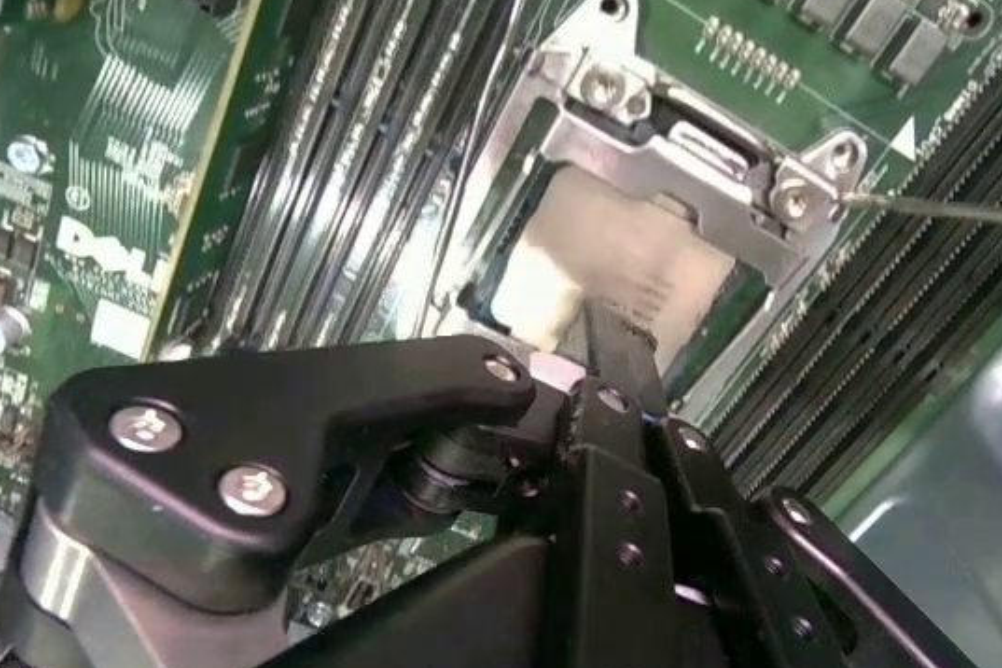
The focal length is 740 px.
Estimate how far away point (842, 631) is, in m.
0.11
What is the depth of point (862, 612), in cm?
10.8
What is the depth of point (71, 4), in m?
0.14
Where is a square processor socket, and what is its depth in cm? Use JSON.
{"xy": [603, 245], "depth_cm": 15.9}
